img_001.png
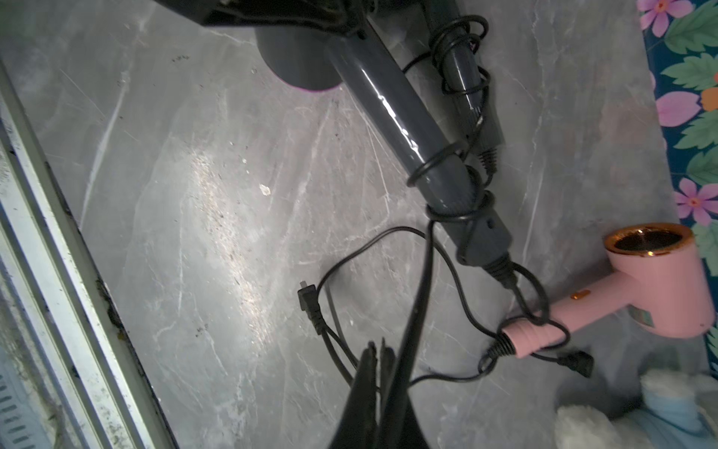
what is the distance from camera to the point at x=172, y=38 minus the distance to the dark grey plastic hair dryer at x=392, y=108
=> roughly 10.1cm
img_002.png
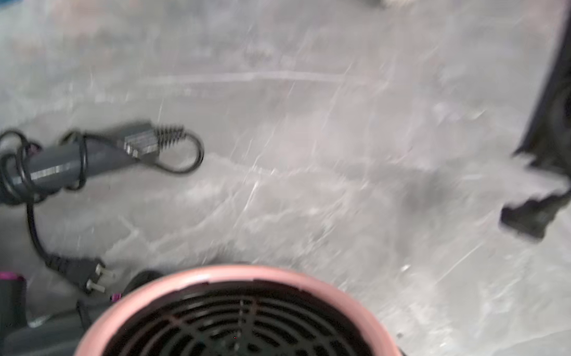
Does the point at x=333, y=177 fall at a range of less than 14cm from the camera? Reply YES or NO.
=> NO
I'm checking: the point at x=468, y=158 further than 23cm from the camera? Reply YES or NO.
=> YES
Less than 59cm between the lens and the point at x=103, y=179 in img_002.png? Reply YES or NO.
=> YES
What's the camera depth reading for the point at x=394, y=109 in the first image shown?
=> roughly 16.5cm
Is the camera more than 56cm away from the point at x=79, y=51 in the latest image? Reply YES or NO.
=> NO
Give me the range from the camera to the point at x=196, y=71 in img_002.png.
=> roughly 37.1cm
